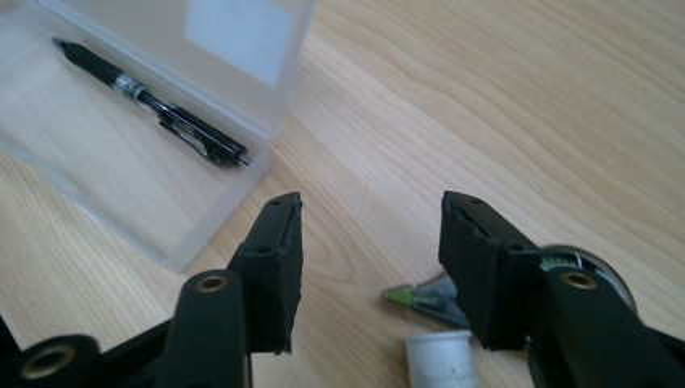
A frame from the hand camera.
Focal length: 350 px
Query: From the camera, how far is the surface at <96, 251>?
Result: 16.1 centimetres
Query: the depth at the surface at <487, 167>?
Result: 18.6 centimetres
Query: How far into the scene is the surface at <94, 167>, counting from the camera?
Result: 17.8 centimetres
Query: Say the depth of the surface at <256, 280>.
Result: 7.1 centimetres
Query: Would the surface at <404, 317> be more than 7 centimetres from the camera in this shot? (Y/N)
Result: Y
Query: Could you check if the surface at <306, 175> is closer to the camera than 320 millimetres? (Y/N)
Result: Y
